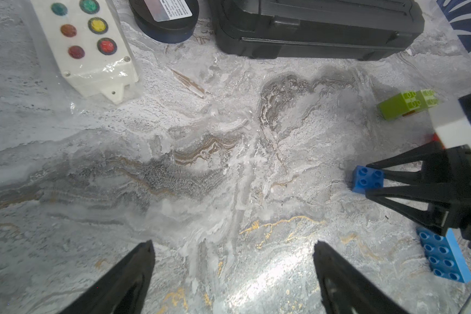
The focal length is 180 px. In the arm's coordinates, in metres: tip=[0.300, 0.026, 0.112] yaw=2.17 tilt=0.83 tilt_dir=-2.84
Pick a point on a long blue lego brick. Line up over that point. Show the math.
Long blue lego brick: pixel (448, 264)
Where the gripper would land: (204, 233)
Offset right in the image ≈ 0.334 m
Offset up in the image ≈ -0.046 m
Image right, in the arm's axes = (cos(yaw), sin(yaw)) = (cos(2.17), sin(2.17)) = (-0.564, 0.826)
Image up, in the arm's axes = (-sin(yaw), cos(yaw)) = (-0.826, -0.564)
Move = offset right × image right + offset up × image up = 0.334 × (-0.564, 0.826) + (-0.046) × (-0.826, -0.564) = (-0.150, 0.302) m
Goal = tip + move = (0.300, 0.026) + (-0.150, 0.302) = (0.150, 0.328) m
Distance to move = √((-0.150)² + 0.302²) = 0.337 m
Lined up before the move (within 0.02 m)? 0.337 ≥ 0.02, so no
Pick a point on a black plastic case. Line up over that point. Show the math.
Black plastic case: pixel (362, 26)
Where the gripper would land: (204, 233)
Offset right in the image ≈ 0.196 m
Offset up in the image ≈ 0.246 m
Image right, in the arm's axes = (cos(yaw), sin(yaw)) = (cos(2.17), sin(2.17)) = (-0.564, 0.826)
Image up, in the arm's axes = (-sin(yaw), cos(yaw)) = (-0.826, -0.564)
Move = offset right × image right + offset up × image up = 0.196 × (-0.564, 0.826) + 0.246 × (-0.826, -0.564) = (-0.314, 0.023) m
Goal = tip + move = (0.300, 0.026) + (-0.314, 0.023) = (-0.014, 0.049) m
Distance to move = √((-0.314)² + 0.023²) = 0.315 m
Lined up before the move (within 0.02 m)? 0.315 ≥ 0.02, so no
